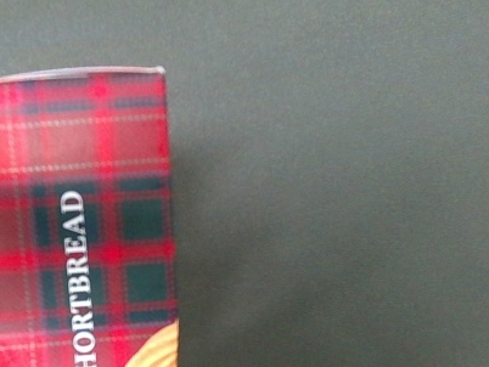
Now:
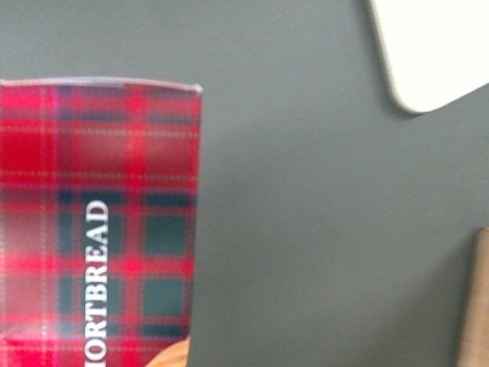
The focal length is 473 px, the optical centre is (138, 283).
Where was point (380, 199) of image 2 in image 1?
out of view
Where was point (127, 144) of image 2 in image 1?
moved
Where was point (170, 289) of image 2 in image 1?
moved
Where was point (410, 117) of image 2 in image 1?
out of view
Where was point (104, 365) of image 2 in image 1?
moved
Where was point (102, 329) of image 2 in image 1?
moved
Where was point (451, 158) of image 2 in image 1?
out of view
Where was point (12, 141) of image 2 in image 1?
moved
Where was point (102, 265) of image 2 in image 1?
moved
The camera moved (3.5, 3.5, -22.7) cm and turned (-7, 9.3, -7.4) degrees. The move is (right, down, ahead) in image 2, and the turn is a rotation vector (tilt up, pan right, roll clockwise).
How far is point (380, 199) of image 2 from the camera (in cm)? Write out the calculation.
In image 1: out of view, so can't triangulate
Depth ≈ 46.9 cm
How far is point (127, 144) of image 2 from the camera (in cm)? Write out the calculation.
In image 1: it moved, so can't triangulate
Depth ≈ 9.3 cm
